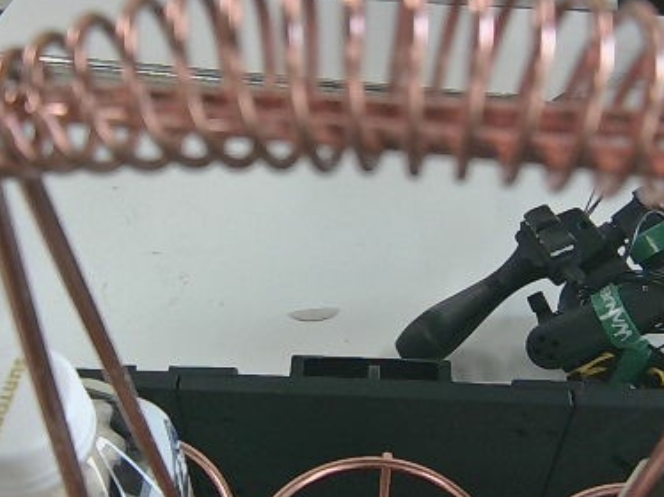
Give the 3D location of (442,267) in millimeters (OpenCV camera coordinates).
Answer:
(87, 15, 648)

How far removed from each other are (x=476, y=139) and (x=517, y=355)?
1.720 feet

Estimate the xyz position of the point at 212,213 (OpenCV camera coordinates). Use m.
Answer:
(-0.100, -0.029, 0.692)

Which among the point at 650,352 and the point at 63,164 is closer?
the point at 63,164

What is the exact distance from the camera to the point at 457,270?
64.5 centimetres

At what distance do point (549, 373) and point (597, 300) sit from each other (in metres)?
0.089

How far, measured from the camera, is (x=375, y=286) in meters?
0.633

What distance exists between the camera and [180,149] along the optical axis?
0.268 ft

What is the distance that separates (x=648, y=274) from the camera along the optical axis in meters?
0.501

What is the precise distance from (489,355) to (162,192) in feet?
1.029

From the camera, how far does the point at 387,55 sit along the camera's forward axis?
86.2cm

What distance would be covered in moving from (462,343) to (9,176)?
1.727 ft

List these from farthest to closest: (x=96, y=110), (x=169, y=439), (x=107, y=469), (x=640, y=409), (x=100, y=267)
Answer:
(x=100, y=267)
(x=640, y=409)
(x=169, y=439)
(x=107, y=469)
(x=96, y=110)

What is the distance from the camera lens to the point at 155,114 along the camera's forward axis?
0.079 meters

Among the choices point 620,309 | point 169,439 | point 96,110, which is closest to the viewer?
point 96,110

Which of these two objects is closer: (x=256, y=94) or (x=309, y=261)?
(x=256, y=94)

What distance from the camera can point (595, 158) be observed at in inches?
3.00

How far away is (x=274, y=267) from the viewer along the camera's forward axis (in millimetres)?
649

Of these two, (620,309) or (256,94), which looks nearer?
(256,94)

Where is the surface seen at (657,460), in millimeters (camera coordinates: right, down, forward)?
(54, 35, 137)

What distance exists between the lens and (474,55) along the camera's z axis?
0.077 metres

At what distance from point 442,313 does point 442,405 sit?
17.4 cm
